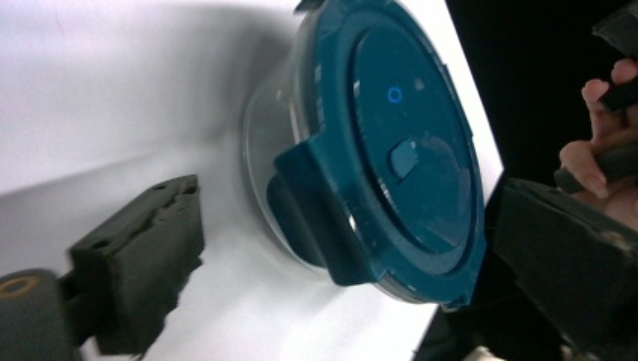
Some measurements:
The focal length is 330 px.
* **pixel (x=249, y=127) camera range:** 0.164 m
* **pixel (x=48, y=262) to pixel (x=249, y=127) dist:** 0.096 m
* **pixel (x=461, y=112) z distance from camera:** 0.202 m
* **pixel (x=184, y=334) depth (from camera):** 0.121 m
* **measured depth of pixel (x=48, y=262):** 0.097 m
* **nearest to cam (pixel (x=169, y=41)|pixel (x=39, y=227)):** pixel (x=39, y=227)
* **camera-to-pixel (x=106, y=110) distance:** 0.117 m
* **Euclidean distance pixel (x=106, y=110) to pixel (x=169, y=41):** 0.045 m
